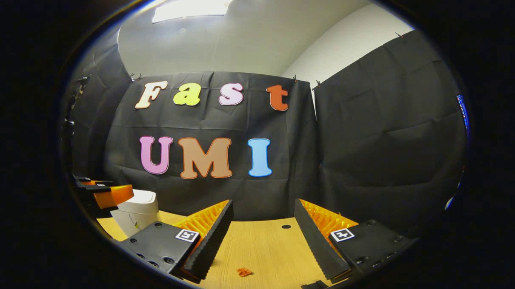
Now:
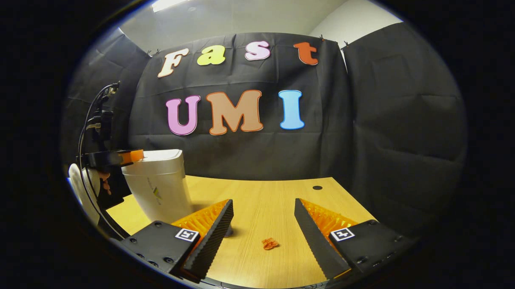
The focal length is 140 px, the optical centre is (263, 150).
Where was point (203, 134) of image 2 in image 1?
[174, 176]
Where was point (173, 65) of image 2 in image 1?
[151, 98]
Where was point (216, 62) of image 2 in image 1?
[190, 103]
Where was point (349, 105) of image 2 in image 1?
[316, 149]
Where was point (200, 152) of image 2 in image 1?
[172, 191]
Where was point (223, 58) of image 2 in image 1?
[198, 100]
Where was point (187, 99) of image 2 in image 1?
[160, 139]
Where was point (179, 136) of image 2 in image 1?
[152, 174]
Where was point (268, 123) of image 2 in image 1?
[237, 170]
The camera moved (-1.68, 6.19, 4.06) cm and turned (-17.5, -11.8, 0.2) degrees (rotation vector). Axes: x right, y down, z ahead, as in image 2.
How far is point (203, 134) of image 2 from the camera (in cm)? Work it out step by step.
Match in image 1: (174, 176)
Lens distortion: too large to triangulate
Depth: about 85.0 cm
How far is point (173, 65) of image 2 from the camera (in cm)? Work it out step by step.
Match in image 1: (151, 98)
Lens distortion: too large to triangulate
Depth: about 76.4 cm
